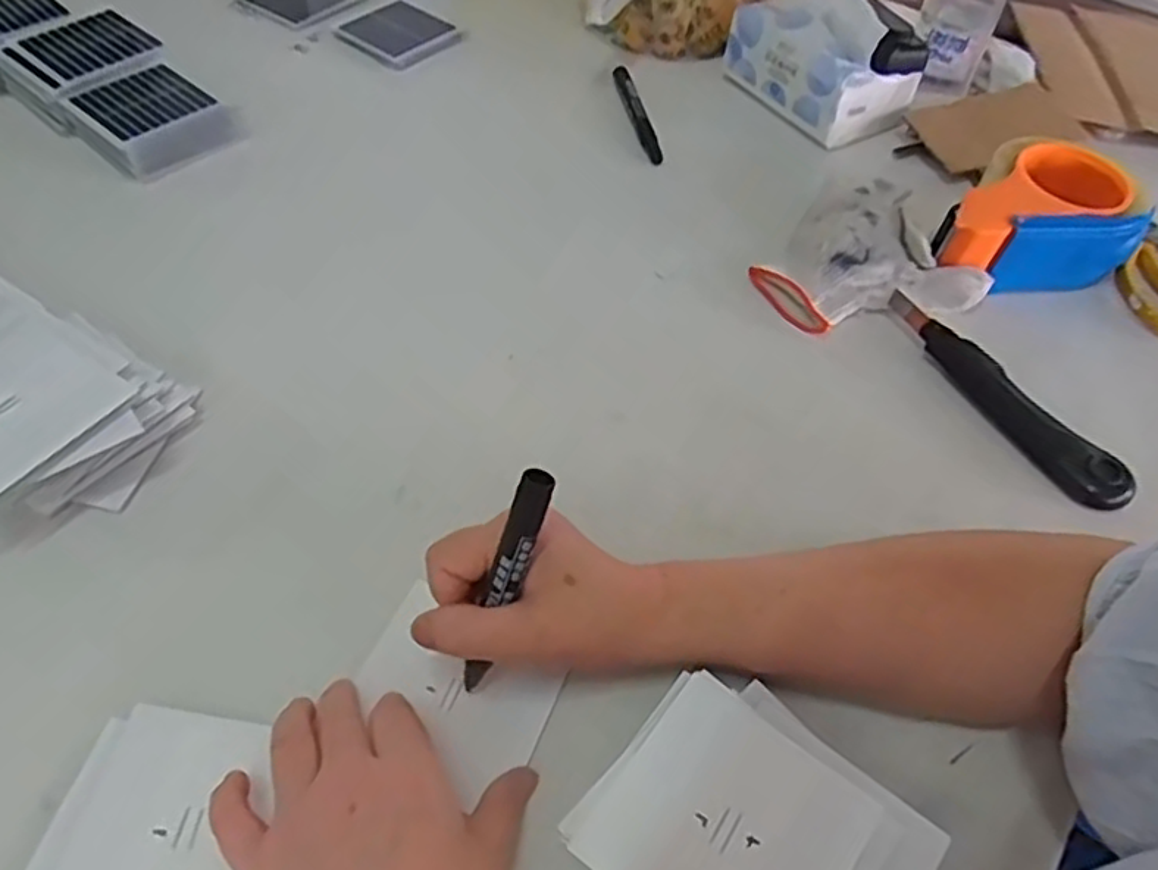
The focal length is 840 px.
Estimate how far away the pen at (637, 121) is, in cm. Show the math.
Edges: (616, 66), (659, 165)
True size across the view ≈ 9.0 cm
Size in the image = √((659 − 616)² + (165 − 66)²) = 108 px
Depth = focal length × true size ÷ size in the image = 840 × 9.0 ÷ 108 = 70.0 cm
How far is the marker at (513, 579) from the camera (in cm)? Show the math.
Edges: (545, 471), (463, 682)
True size across the view ≈ 9.6 cm
Size in the image = √((545 − 463)² + (682 − 471)²) = 226 px
Depth = focal length × true size ÷ size in the image = 840 × 9.6 ÷ 226 = 35.7 cm
